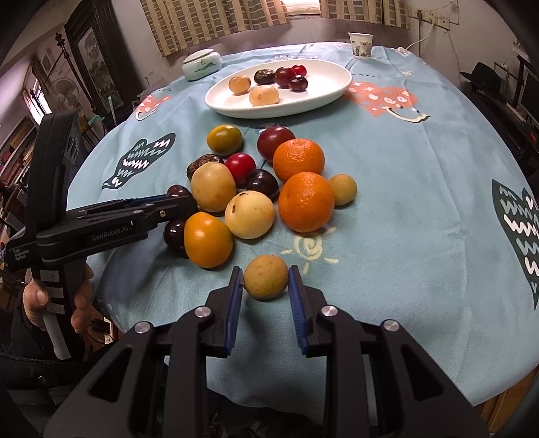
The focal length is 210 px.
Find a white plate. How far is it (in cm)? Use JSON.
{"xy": [330, 79], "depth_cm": 30.0}
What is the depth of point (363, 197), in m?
0.167
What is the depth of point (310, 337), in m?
0.068
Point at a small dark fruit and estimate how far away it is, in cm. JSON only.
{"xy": [298, 83], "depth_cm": 28.4}
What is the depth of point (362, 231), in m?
0.151
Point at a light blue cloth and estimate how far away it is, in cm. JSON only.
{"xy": [421, 253], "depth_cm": 12.5}
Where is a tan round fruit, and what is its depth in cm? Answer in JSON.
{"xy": [266, 273], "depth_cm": 11.0}
